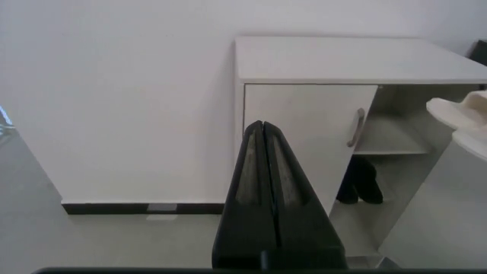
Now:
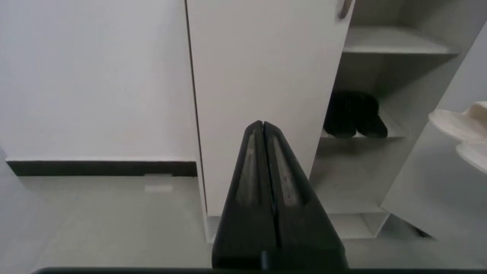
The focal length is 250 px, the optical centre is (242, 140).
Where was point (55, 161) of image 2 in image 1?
[99, 204]
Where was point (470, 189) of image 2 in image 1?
[448, 246]
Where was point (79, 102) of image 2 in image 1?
[122, 161]
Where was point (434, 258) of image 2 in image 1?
out of view
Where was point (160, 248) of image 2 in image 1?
out of view
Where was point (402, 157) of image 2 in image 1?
[393, 214]
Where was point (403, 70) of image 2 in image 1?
hidden
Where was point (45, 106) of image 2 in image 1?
[94, 164]
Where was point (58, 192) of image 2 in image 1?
[103, 231]
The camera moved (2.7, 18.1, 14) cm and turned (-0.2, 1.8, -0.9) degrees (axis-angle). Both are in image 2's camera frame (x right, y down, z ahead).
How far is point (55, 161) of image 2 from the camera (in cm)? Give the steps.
Same point in image 1: (99, 204)
Lens distortion: small
Without the rotation = (99, 204) rotated by (0.2, -1.8, 0.9) degrees = (88, 202)
Shift in y = 202 − 161 = 41 px
Pixels from centre = 202 − 140 = 62 px
Depth = (focal length × move down − pixels from centre × move ahead) ÷ shift = (250 × 18.1 − 62 × 14) ÷ 41 = (4525 − 868) ÷ 41 = 3657 ÷ 41 = 89.2 cm
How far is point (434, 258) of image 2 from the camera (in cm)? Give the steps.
Same point in image 1: out of view, so can't triangulate
Depth ≈ 73.2 cm
